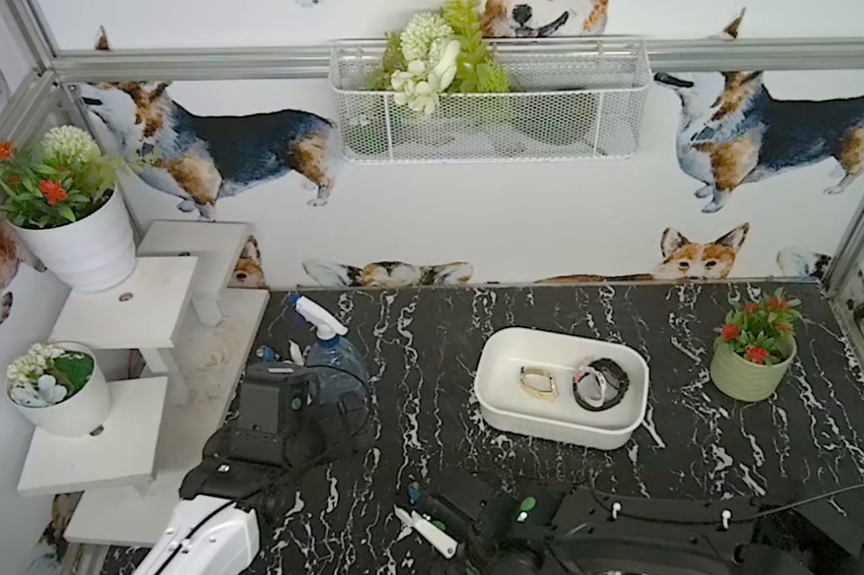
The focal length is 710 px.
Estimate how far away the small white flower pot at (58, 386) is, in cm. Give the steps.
Real span ≈ 10.9 cm
Edges: (58, 340), (58, 433)
Apparent span = 433 - 340 = 93 px
Distance from the camera = focal length × real span / apparent span = 710 × 10.9 / 93 = 83.2 cm
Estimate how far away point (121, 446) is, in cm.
85.9
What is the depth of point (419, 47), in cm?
82.3
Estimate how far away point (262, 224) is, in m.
1.183
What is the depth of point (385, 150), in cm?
91.8
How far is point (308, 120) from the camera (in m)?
1.029
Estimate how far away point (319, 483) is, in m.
1.005
